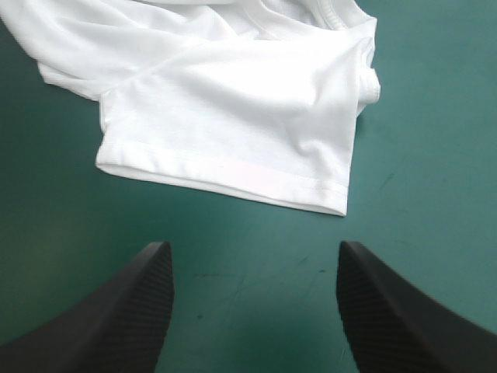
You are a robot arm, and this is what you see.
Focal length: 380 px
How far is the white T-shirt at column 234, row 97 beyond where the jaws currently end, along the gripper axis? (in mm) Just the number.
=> 194
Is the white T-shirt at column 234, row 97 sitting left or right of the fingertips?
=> left
